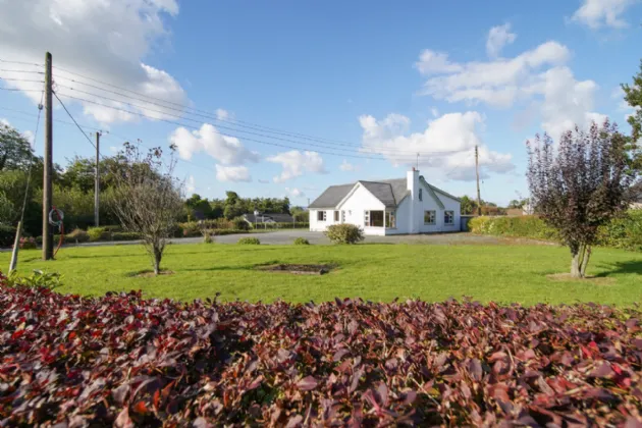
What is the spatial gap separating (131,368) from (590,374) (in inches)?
81.9

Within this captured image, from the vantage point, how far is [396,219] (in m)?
32.4

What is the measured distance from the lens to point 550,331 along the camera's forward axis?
89.5 inches

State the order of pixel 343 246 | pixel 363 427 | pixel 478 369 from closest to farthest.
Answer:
pixel 363 427
pixel 478 369
pixel 343 246

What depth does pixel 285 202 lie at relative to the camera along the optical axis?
76.4m

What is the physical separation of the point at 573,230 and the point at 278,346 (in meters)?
9.94

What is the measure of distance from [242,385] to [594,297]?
8444 mm

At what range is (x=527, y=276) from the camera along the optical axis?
963cm

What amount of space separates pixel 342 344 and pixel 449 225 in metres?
36.6

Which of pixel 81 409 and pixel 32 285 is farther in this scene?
pixel 32 285

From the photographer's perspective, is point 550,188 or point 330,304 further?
point 550,188

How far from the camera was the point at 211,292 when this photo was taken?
25.6 ft

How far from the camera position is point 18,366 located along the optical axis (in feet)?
5.82

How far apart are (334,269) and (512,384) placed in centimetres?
979

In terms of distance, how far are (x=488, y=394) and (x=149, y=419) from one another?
53.4 inches

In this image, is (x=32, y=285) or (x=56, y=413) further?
(x=32, y=285)

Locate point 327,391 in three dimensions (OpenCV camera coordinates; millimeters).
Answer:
(29, 781, 1570)

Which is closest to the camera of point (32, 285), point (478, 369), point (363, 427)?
point (363, 427)

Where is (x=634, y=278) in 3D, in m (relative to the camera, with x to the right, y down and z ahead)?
(8.25, 1.70, 9.42)

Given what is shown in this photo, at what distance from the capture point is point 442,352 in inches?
80.0

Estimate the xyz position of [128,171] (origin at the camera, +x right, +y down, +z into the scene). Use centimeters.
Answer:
(-594, -131, 1105)

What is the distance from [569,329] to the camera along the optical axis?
2.21 metres

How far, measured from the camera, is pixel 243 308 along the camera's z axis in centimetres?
337
